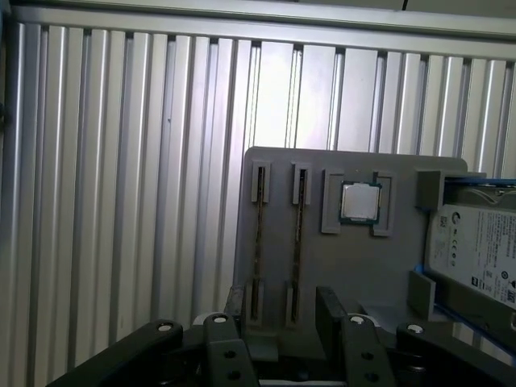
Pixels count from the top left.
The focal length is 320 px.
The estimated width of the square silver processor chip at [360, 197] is 0.03 m.
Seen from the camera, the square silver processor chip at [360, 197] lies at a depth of 0.28 m.
